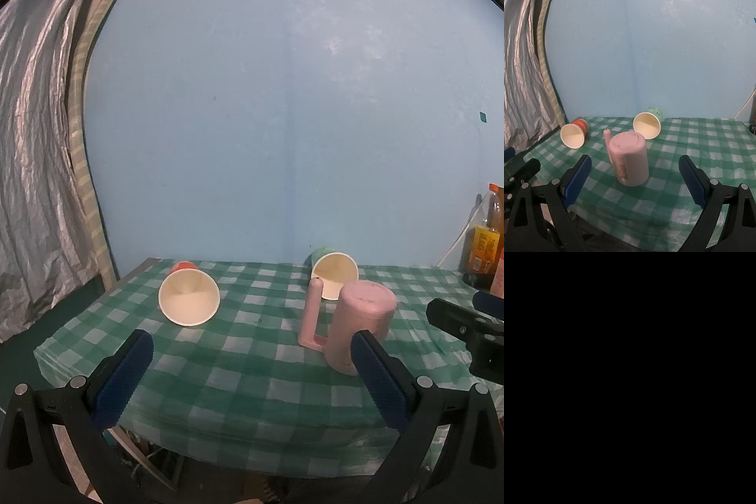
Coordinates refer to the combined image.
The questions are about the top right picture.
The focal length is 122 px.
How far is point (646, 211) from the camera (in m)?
0.172
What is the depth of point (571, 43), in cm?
45.2
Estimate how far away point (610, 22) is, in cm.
36.1
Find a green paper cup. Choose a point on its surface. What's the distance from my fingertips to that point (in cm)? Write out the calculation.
Where the fingertips would meet: at (636, 158), depth ≈ 12.9 cm
Green paper cup: at (648, 126), depth ≈ 40.6 cm
Forward = object depth − fingertip depth = 40.6 − 12.9 = 27.7 cm
Right of the fingertips ≈ 4.1 cm
Down from the fingertips ≈ -3.4 cm
Total distance = √(forward² + right² + down²) = √(27.7² + 4.1² + (-3.4)²) = 28.2 cm
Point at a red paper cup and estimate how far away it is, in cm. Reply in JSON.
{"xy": [574, 135], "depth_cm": 38.7}
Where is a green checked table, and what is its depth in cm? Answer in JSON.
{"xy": [699, 146], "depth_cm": 30.9}
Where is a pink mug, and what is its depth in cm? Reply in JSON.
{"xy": [630, 158], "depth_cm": 19.4}
